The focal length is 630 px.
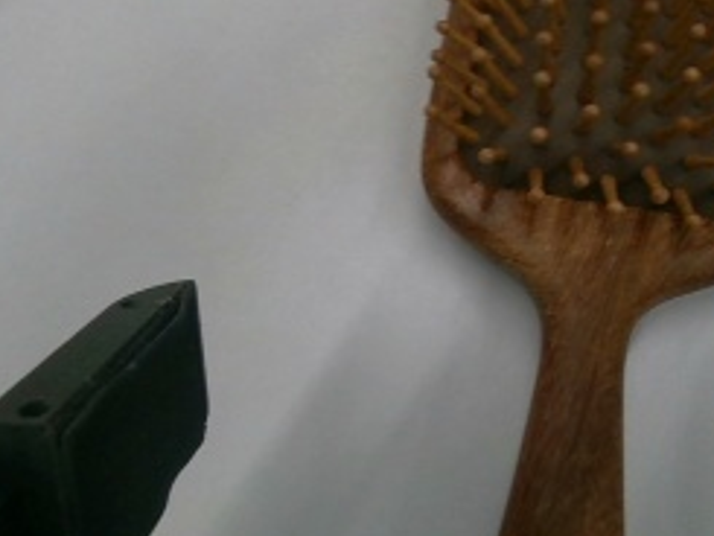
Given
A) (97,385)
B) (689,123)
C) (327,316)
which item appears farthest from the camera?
(327,316)

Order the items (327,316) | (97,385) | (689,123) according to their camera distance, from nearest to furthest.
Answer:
1. (97,385)
2. (689,123)
3. (327,316)

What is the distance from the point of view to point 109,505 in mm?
70

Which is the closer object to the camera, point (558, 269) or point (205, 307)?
point (558, 269)

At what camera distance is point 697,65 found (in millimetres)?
130

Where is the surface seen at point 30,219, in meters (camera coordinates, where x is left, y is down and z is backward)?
(0.083, -0.012, -0.166)

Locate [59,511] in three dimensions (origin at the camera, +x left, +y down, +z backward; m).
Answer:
(0.029, 0.024, -0.064)

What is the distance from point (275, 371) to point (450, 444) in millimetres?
43

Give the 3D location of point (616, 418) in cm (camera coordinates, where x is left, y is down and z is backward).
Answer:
(-5.1, 3.0, -12.1)

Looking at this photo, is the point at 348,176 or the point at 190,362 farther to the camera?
the point at 348,176

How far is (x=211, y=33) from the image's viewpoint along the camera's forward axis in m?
0.183

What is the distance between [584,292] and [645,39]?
0.188 feet

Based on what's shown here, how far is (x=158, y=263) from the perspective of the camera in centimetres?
15.9

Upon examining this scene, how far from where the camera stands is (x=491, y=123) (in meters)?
0.139

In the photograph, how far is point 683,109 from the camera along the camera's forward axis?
0.131 meters

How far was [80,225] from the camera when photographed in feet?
0.539

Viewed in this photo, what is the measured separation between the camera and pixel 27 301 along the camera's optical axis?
15.8 centimetres

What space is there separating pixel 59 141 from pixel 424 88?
0.098 metres

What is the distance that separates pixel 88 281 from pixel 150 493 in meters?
0.093

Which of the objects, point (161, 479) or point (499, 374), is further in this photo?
point (499, 374)

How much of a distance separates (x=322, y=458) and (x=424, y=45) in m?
0.113

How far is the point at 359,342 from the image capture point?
5.81 inches

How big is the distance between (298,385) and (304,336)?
12mm
